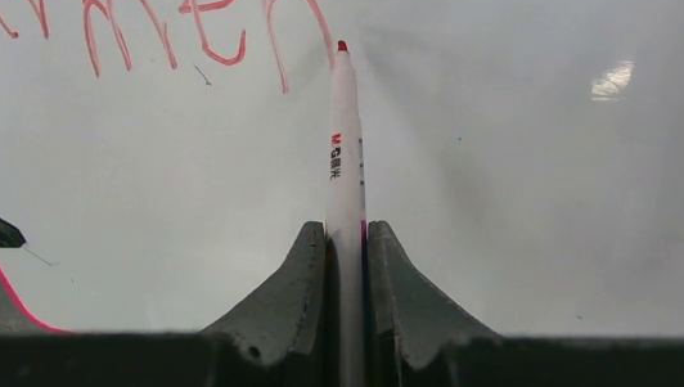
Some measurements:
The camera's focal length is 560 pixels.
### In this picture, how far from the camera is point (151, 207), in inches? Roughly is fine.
roughly 11 inches

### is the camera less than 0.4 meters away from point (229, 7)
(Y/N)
Y

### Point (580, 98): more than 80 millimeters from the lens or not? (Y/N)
Y

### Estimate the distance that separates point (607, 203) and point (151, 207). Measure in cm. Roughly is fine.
roughly 22 centimeters

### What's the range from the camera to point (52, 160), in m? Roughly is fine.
roughly 0.28 meters

